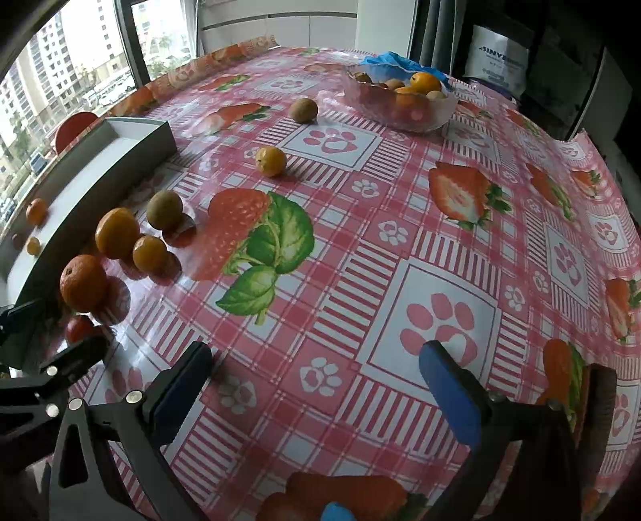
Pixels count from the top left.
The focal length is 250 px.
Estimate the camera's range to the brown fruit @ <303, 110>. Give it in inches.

7.8 in

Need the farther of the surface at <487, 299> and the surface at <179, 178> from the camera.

The surface at <179, 178>

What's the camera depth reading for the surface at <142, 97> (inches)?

10.5 in

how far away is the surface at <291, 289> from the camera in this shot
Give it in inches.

5.1 in

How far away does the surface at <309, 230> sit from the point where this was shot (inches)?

5.8 in

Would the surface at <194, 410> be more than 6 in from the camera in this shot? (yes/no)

No

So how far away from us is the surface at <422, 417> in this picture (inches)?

3.8 in

